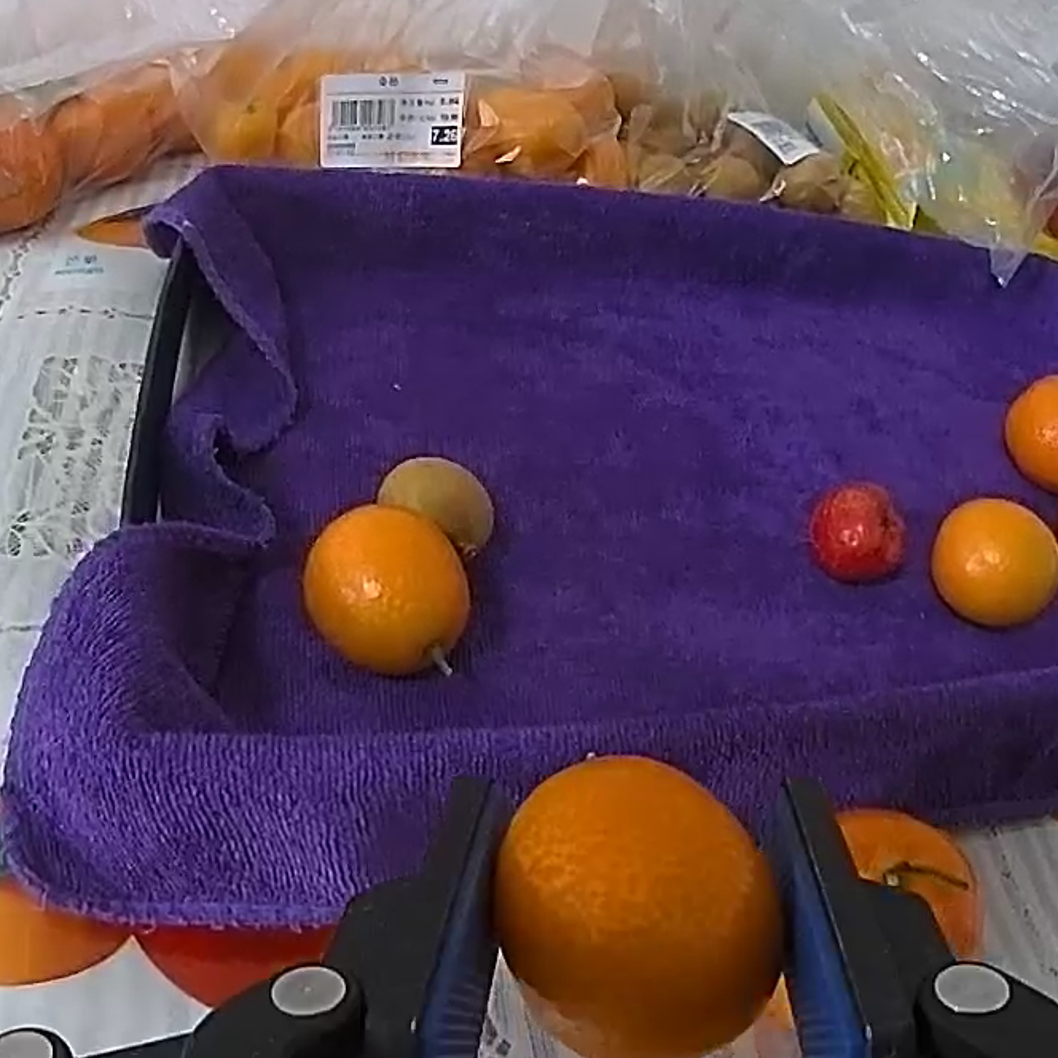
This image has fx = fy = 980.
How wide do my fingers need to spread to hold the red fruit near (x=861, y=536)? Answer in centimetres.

Roughly 2.6 centimetres.

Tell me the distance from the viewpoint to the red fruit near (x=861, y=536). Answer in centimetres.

Roughly 23.7 centimetres.

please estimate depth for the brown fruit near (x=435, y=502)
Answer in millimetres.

Roughly 205 millimetres.

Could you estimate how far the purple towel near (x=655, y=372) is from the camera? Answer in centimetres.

Roughly 29.5 centimetres.

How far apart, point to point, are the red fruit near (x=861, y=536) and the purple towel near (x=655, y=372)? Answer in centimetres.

Roughly 9.2 centimetres.

